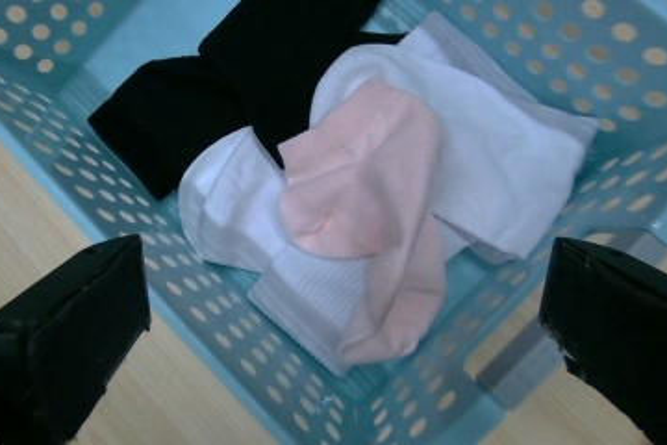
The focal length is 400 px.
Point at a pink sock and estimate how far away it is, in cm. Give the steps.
Pixel: (358, 186)
Edges: (360, 88), (364, 362)
Size in the image = √((364 - 360)² + (362 - 88)²) = 274 px
Physical size ≈ 13.5 cm
Depth = focal length · physical size / size in the image = 400 · 13.5 / 274 = 19.7 cm
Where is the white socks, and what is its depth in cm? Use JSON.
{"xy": [493, 175], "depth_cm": 19.9}
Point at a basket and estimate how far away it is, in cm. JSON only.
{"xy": [219, 369], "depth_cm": 15.0}
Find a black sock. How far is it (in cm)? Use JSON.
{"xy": [219, 84], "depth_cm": 22.9}
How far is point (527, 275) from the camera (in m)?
0.18
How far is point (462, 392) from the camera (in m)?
0.15
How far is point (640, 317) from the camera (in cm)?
6.4
